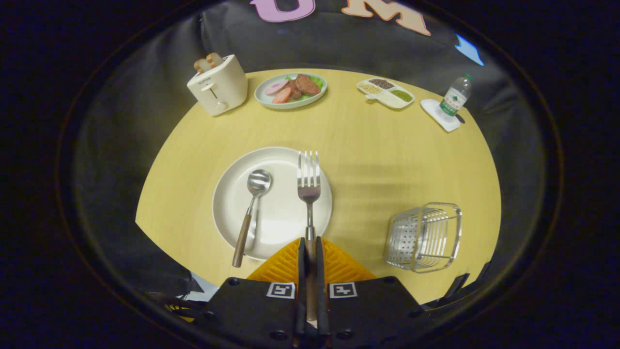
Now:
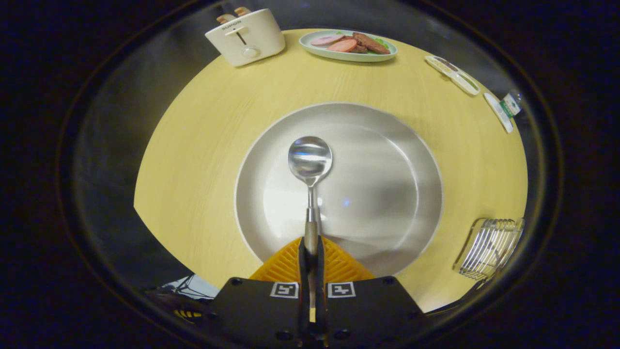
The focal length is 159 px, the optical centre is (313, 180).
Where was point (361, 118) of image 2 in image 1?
[284, 154]
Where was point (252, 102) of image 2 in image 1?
[225, 147]
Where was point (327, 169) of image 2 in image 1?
[267, 188]
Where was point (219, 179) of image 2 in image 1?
[206, 197]
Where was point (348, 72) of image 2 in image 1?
[286, 118]
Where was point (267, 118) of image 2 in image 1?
[233, 158]
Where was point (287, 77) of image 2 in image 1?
[246, 127]
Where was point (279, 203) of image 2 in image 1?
[239, 208]
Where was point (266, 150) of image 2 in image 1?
[231, 178]
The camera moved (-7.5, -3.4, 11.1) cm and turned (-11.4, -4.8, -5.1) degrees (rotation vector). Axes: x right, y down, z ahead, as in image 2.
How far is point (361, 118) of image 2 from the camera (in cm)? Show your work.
In image 1: (284, 154)
Lens distortion: too large to triangulate
Estimated depth ≈ 15.7 cm
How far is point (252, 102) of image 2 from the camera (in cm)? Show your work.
In image 1: (225, 147)
Lens distortion: too large to triangulate
Estimated depth ≈ 20.3 cm
